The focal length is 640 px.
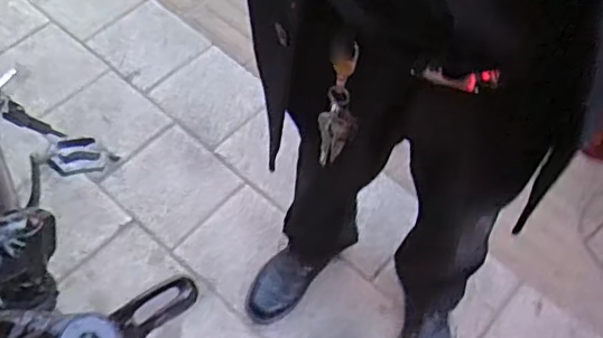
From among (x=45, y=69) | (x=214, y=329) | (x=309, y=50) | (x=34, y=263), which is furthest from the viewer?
(x=45, y=69)

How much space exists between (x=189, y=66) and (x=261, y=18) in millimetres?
1006

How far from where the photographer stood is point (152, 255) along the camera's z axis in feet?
4.344

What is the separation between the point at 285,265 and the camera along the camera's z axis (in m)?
1.324

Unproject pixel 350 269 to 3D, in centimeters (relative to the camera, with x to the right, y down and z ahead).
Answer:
(10.0, 20.6, 131.9)

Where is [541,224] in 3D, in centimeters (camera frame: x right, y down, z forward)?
(56.0, 12.9, 149.2)

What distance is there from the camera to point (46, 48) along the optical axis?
168.2 centimetres

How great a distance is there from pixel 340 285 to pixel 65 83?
85.6 centimetres

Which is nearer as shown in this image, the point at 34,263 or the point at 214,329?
the point at 34,263

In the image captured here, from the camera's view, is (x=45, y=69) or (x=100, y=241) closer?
(x=100, y=241)

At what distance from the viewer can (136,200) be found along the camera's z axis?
1400mm

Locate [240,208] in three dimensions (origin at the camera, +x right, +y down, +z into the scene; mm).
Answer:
(-136, 88, 1423)

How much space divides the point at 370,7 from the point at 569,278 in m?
1.061

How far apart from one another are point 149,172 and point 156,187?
41 millimetres

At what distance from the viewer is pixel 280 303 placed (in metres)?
1.275

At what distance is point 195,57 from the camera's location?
170.6cm

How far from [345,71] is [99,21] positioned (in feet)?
4.267

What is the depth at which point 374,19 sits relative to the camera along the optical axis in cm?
60.4

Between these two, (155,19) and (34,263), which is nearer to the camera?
(34,263)

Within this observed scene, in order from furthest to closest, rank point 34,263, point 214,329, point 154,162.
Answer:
point 154,162 → point 214,329 → point 34,263

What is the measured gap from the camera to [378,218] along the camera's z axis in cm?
144.7

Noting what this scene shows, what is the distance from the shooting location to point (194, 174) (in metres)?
1.476

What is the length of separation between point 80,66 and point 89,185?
1.323 feet
